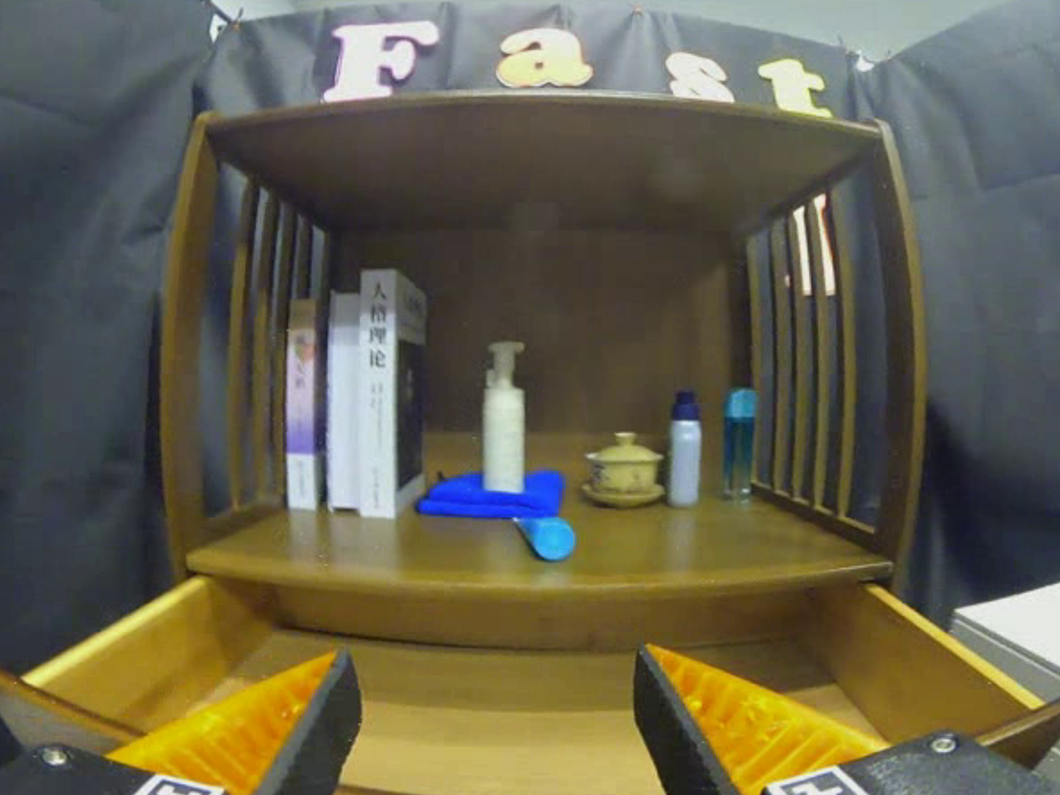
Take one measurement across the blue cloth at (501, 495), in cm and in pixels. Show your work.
True size ~ 13.8 cm
Edges: (423, 497), (562, 494)
Size in the image = sqrt((562 - 423)**2 + (497 - 494)**2) = 139 px
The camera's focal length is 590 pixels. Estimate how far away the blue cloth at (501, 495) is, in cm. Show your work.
Distance from the camera = focal length * true size / size in the image = 590 * 13.8 / 139 = 58.6 cm
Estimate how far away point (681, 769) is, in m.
0.10
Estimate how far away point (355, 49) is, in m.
1.11
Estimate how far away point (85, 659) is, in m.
0.25
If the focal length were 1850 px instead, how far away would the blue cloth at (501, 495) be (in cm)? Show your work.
Distance from the camera = focal length * true size / size in the image = 1850 * 13.8 / 139 = 183.7 cm
